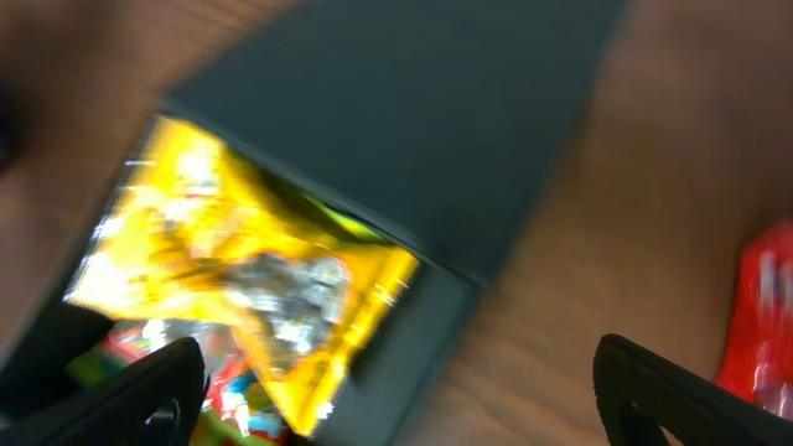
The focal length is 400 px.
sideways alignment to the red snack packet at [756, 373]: Right 19 centimeters
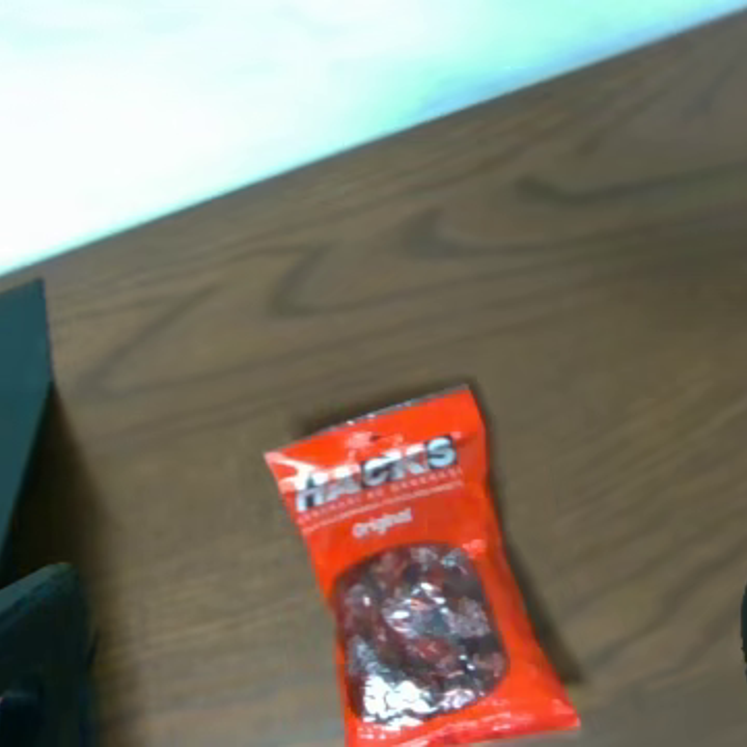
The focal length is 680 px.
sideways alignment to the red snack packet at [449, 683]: Right 2 centimeters
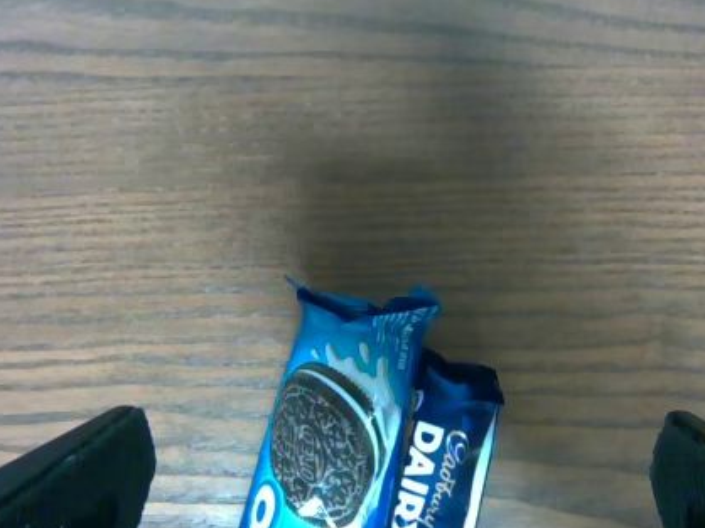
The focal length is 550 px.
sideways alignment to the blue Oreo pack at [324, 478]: Left 2 centimeters
